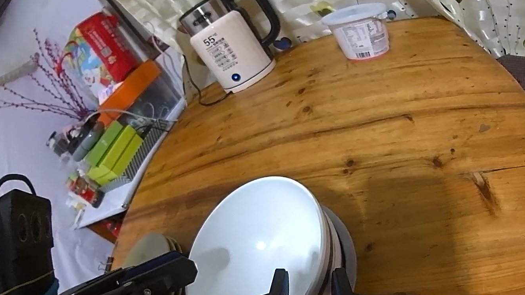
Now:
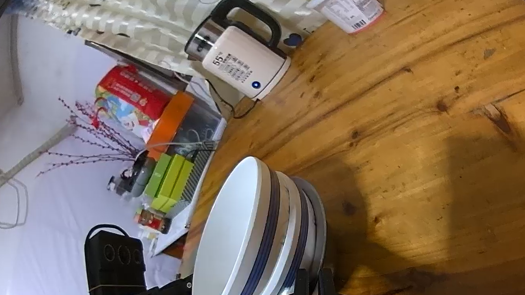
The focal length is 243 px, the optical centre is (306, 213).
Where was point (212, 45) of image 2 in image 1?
[209, 23]
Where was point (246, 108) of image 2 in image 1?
[215, 97]
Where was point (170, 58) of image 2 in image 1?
[157, 22]
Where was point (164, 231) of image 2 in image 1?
[95, 205]
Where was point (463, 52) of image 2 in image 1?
[462, 119]
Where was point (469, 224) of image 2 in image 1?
[450, 264]
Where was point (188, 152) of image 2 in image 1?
[139, 126]
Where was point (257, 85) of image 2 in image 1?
[236, 78]
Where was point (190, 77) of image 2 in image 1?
[166, 48]
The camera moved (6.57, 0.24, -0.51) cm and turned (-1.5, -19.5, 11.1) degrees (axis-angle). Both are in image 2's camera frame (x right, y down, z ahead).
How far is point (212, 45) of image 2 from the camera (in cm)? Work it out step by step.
Same point in image 1: (209, 23)
Lens distortion: too large to triangulate
Estimated depth ≈ 41.6 cm
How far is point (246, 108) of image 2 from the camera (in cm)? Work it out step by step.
Same point in image 1: (215, 97)
Lens distortion: too large to triangulate
Estimated depth ≈ 60.7 cm
